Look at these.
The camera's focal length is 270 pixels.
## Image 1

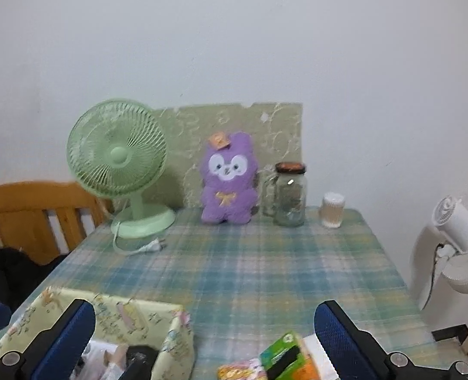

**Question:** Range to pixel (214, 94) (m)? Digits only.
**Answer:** 0.643

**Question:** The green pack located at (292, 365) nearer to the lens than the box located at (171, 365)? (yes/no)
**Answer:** No.

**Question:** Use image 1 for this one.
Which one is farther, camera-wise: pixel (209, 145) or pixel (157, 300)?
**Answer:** pixel (209, 145)

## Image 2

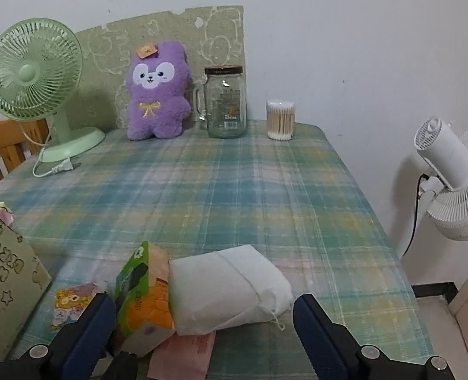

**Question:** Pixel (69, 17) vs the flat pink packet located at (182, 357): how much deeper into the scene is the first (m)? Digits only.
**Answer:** 0.315

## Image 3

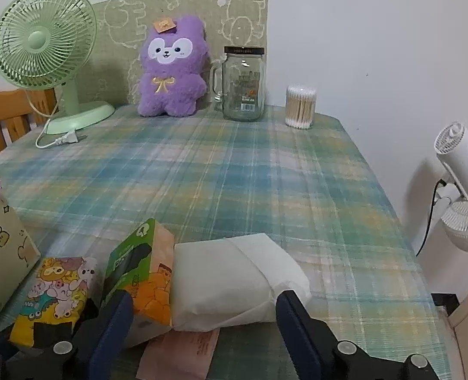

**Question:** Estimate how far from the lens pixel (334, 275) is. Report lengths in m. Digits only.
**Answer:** 0.194

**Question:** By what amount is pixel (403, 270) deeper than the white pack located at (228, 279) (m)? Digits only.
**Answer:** 0.050

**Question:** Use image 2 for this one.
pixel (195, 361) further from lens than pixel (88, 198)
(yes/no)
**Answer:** No.

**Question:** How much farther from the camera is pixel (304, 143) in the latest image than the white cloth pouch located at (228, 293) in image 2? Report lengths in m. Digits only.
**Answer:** 0.240

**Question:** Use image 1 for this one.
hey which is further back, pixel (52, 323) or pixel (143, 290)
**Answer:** pixel (143, 290)

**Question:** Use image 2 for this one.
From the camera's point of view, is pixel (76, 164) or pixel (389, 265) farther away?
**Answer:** pixel (76, 164)

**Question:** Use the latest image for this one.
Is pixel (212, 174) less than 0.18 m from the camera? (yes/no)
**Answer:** No.

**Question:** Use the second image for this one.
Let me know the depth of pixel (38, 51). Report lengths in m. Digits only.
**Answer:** 0.342

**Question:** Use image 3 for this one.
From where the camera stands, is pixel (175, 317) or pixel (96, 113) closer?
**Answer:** pixel (175, 317)

